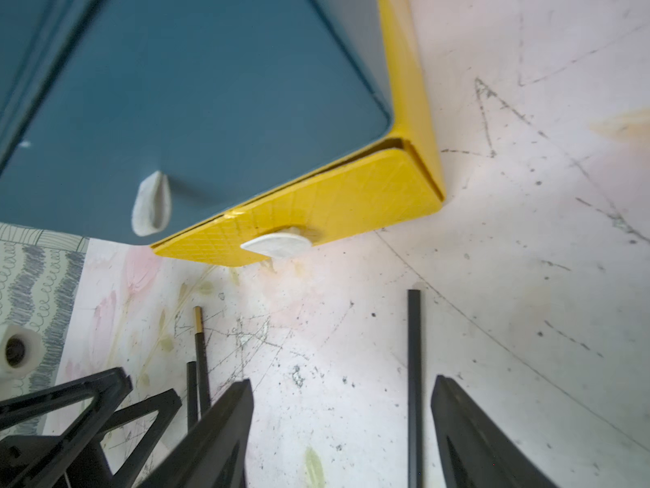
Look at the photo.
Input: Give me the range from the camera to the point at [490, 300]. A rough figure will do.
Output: about 13 cm
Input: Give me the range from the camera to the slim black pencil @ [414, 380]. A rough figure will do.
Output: about 14 cm
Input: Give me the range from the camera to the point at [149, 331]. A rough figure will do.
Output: about 33 cm
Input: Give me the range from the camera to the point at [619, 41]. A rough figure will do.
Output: about 12 cm
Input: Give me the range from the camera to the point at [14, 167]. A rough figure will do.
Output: about 10 cm
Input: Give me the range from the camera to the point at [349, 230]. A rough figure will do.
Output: about 17 cm
